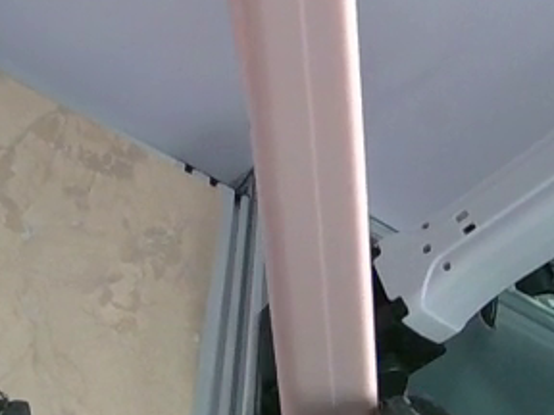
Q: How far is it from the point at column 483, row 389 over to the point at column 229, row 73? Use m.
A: roughly 0.402 m
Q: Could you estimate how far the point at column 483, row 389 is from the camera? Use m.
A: roughly 0.771 m
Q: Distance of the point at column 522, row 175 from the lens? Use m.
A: roughly 0.466 m
